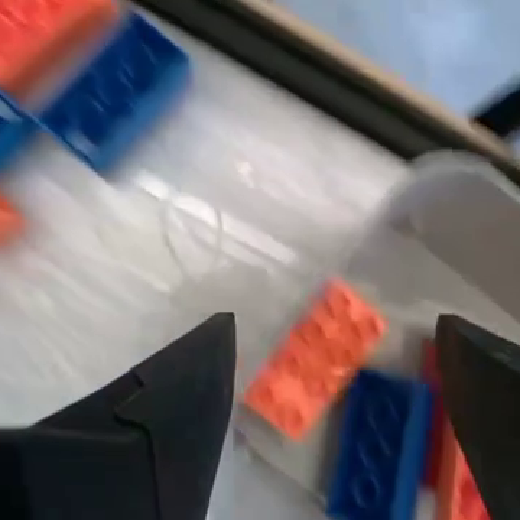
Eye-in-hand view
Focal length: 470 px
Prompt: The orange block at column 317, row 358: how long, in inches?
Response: approximately 2.4 in

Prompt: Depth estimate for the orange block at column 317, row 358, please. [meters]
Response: approximately 0.189 m

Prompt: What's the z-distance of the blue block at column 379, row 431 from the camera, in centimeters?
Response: approximately 19.1 cm

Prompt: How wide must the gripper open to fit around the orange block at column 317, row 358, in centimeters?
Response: approximately 3.1 cm

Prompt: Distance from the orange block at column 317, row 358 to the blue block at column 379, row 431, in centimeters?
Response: approximately 3.9 cm

